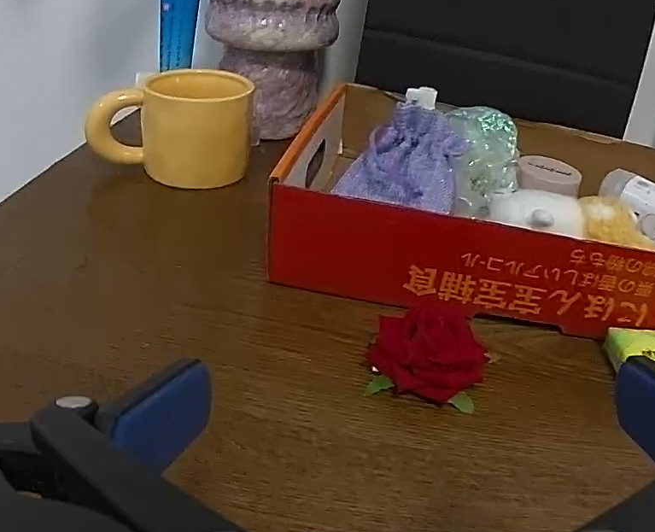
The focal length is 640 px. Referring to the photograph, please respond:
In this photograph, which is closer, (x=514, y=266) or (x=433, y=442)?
(x=433, y=442)

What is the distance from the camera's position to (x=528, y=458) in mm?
294

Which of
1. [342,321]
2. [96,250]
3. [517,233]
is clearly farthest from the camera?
[96,250]

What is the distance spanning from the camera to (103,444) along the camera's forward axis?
8.7 centimetres

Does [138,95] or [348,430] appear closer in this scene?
[348,430]

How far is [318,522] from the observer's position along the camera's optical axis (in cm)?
25.6

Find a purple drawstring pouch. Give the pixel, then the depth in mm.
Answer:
(408,165), 434 mm

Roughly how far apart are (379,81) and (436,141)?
0.15 meters

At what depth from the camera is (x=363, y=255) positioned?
379 mm

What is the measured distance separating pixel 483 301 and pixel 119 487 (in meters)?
0.33

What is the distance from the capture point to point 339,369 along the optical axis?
34.3 centimetres

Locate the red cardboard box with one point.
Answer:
[505,269]

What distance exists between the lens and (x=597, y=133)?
53.1 cm

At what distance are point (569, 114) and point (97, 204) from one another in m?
0.41

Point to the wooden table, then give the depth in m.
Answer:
(78, 280), 0.387 m

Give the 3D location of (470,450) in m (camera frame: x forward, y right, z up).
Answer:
(0.299, 0.068, -0.091)

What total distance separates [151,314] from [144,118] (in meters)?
0.20

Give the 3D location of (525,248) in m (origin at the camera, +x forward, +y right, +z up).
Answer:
(0.354, 0.113, 0.009)

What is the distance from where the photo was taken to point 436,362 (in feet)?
1.04

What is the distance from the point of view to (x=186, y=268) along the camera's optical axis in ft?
1.35

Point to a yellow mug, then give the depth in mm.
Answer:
(189,127), 481 mm
